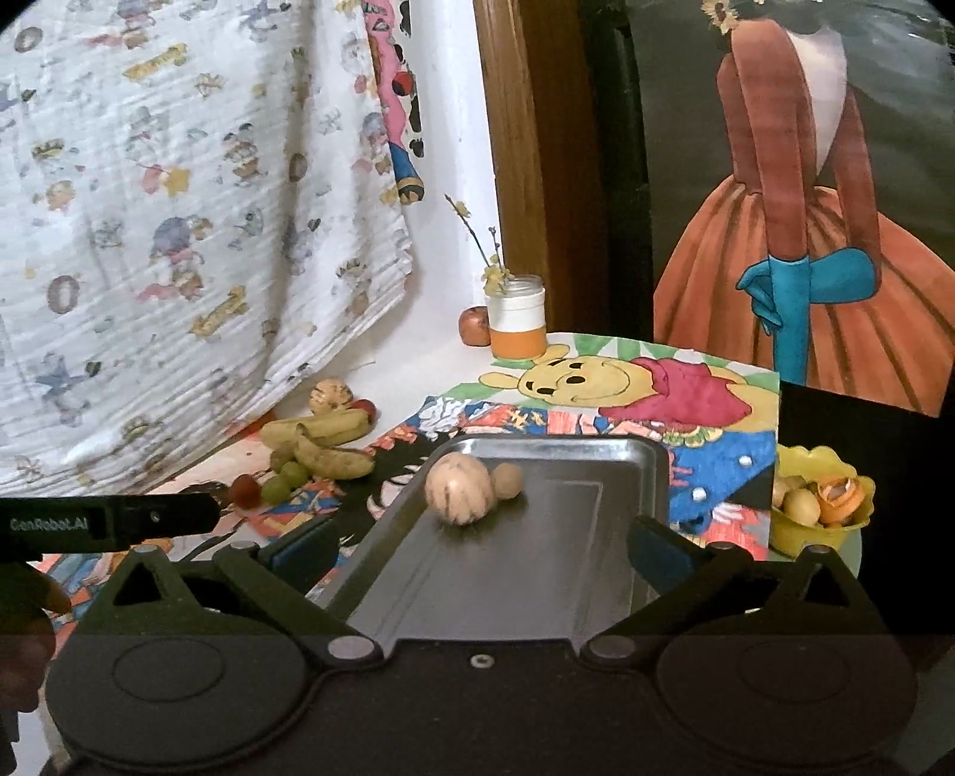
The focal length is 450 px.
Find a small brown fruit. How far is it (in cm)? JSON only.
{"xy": [507, 479], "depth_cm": 33.2}
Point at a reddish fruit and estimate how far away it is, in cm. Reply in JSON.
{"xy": [474, 325], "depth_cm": 65.0}
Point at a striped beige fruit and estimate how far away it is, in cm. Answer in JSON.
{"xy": [459, 487], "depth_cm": 30.5}
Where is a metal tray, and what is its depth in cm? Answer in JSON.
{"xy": [572, 524], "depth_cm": 30.2}
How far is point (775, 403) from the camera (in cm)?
41.5
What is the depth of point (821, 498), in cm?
48.6
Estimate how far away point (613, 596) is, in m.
0.24
